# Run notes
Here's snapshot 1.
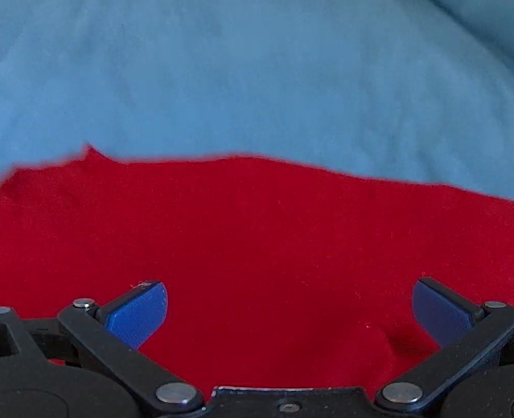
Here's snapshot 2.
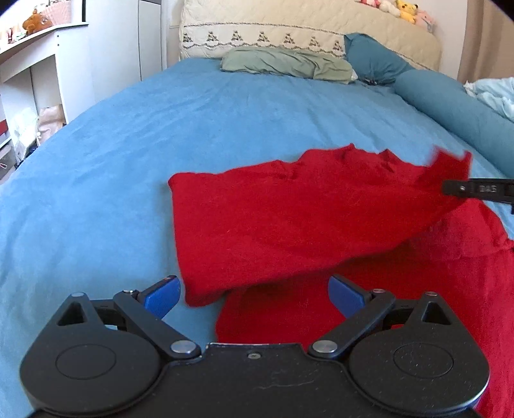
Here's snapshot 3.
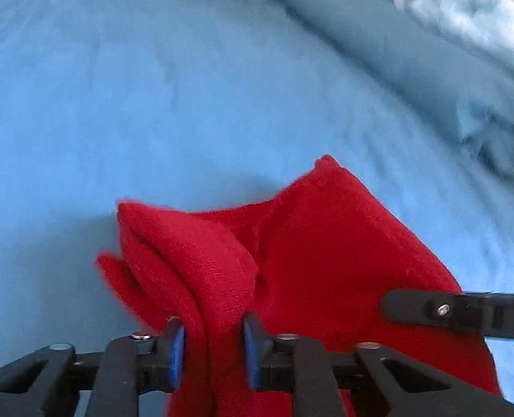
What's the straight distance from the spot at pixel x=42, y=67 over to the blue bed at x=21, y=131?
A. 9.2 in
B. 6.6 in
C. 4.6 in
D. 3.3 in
B
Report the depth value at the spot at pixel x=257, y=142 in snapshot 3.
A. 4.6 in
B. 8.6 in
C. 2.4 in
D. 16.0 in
D
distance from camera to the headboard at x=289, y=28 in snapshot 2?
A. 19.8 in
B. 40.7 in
B
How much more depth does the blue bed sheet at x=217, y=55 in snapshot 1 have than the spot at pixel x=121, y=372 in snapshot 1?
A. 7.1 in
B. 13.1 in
B
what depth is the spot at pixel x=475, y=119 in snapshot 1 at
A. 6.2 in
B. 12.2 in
B
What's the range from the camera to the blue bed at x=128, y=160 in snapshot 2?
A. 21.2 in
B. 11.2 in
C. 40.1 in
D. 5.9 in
B
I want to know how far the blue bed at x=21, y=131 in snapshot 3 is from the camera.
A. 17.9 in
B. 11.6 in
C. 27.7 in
B
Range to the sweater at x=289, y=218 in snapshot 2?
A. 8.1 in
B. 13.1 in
A
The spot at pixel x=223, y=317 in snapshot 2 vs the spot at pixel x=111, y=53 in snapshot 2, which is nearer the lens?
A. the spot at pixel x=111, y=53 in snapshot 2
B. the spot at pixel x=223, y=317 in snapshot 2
B
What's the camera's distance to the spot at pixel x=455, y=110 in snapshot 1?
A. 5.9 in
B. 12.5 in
B
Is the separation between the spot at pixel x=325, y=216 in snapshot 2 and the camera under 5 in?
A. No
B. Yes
A
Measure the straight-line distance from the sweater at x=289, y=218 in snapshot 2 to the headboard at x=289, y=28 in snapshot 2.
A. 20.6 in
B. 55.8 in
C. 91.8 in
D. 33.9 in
B
